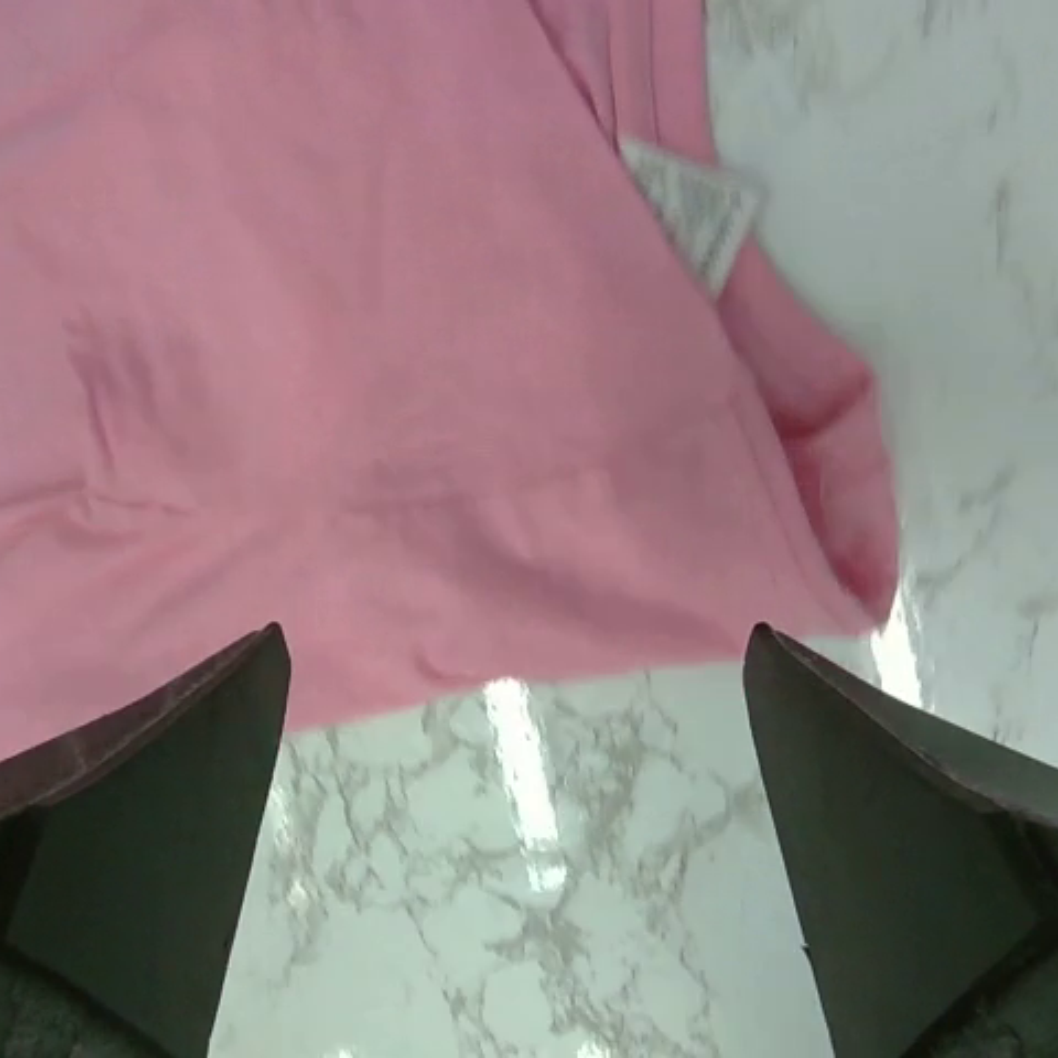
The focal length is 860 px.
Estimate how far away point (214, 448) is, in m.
0.284
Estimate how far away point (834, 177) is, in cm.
22.4
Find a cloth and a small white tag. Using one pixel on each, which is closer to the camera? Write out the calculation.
Cloth: at (243, 314), depth ~ 27.6 cm
Small white tag: at (702, 208), depth ~ 23.4 cm
Compare the depths: 23.4 < 27.6
Closer: small white tag
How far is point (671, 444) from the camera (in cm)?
24.4
